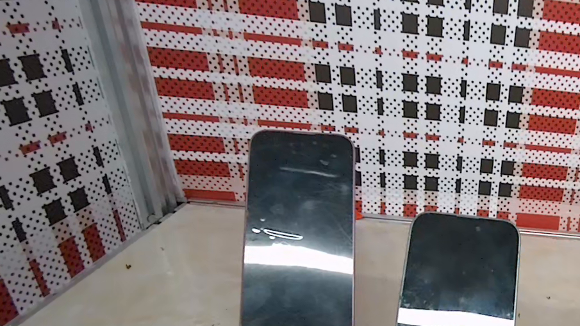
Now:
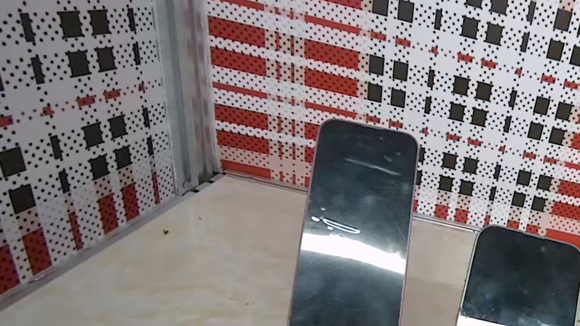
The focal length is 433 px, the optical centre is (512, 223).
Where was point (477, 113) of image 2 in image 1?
[431, 108]
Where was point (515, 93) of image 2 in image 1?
[465, 83]
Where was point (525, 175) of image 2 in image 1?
[488, 162]
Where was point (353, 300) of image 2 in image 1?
[303, 304]
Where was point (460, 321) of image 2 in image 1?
[401, 309]
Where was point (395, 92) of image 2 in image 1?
[345, 98]
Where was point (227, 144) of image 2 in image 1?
[187, 172]
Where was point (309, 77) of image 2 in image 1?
[257, 94]
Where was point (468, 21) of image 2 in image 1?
[407, 17]
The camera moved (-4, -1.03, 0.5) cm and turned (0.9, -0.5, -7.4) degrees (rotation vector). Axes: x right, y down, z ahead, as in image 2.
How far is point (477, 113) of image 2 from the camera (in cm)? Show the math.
In image 1: (431, 108)
Lens distortion: small, but non-square pixels can throw off triangulation
Estimated depth ≈ 58.8 cm
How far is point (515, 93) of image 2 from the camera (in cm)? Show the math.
In image 1: (465, 83)
Lens distortion: small, but non-square pixels can throw off triangulation
Estimated depth ≈ 57.5 cm
